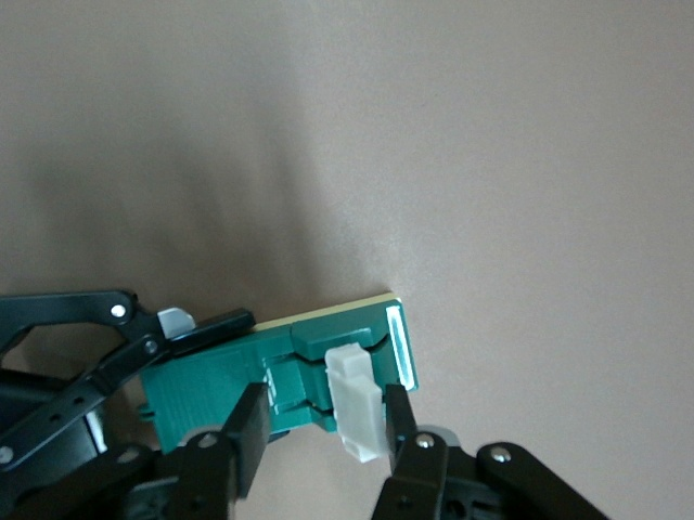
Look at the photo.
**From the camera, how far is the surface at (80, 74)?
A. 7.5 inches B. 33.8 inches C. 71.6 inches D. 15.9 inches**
A

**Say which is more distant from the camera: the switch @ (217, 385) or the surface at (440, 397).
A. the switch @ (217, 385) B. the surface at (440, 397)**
B

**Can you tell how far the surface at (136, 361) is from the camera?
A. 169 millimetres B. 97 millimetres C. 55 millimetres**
A

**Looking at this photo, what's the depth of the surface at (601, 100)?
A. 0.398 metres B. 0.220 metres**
B

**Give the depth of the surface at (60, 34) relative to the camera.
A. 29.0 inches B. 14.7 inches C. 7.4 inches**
C

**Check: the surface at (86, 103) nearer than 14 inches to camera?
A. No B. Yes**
B

